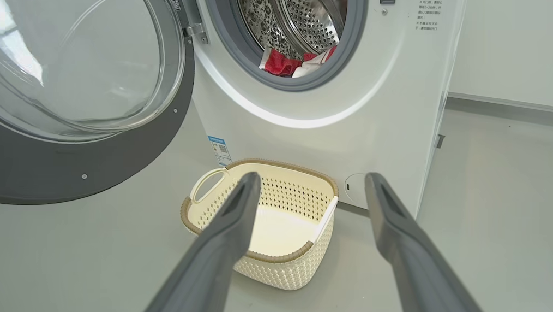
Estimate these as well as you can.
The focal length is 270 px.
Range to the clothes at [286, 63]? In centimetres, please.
59.3 centimetres
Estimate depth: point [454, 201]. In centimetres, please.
63.4 centimetres
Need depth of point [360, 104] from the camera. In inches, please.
18.9 inches
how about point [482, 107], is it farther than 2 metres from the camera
no
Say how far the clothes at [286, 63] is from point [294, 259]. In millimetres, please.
397 millimetres
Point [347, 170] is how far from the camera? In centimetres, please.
57.9 centimetres
